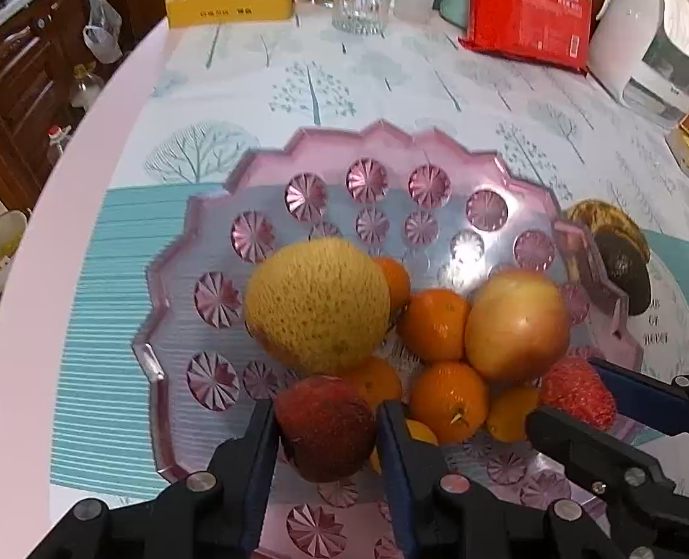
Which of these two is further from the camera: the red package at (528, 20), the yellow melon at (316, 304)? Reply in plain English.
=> The red package.
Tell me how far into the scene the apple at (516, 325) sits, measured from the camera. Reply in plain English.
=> I'd estimate 6.8 in.
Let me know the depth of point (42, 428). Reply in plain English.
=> Its depth is about 6.8 in.
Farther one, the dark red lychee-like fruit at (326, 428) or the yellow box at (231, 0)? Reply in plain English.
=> The yellow box lies farther out.
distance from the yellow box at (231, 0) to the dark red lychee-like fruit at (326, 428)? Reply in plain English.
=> Straight line: 22.5 in.
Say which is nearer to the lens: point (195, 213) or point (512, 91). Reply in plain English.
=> Pretty sure it's point (195, 213).
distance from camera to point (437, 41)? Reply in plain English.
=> I'd estimate 19.3 in.
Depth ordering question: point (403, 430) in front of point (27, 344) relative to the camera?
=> Yes.
